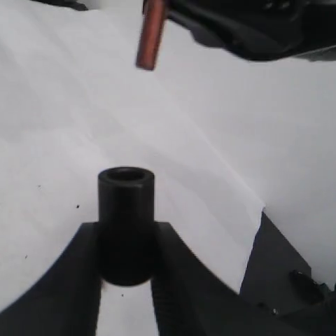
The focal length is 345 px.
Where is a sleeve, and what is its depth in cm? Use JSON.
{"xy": [128, 205], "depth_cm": 10.3}
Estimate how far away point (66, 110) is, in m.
0.482
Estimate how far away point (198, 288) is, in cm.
7.6
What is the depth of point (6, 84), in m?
0.432
